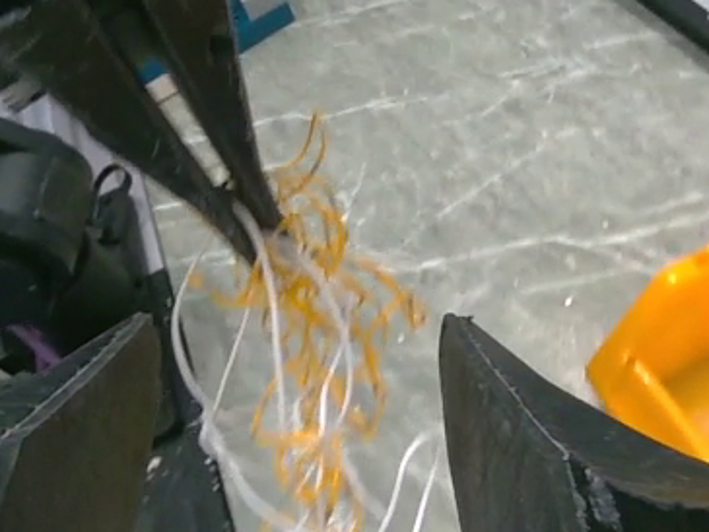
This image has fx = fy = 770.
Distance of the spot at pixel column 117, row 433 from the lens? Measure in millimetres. 117 millimetres
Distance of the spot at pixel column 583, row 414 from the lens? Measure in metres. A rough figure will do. 0.10 metres
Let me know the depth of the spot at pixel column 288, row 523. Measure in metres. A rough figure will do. 0.38 metres
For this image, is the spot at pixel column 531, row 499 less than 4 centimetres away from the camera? No
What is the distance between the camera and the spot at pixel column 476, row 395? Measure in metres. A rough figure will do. 0.11 metres
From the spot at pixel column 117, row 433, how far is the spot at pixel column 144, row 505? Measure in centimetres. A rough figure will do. 32 centimetres
